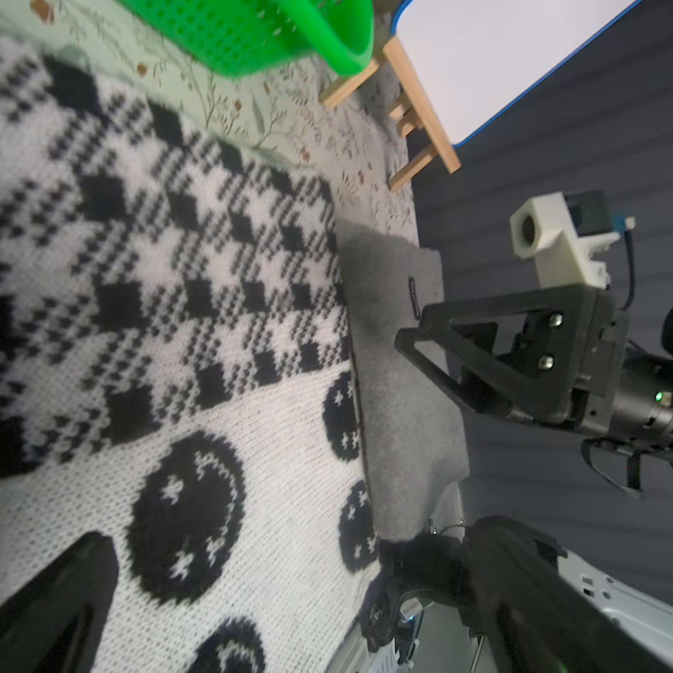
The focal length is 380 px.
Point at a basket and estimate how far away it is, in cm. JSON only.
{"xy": [243, 36], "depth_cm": 22.1}
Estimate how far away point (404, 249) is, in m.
0.425
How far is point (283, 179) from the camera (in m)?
0.237
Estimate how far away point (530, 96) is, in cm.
57.3
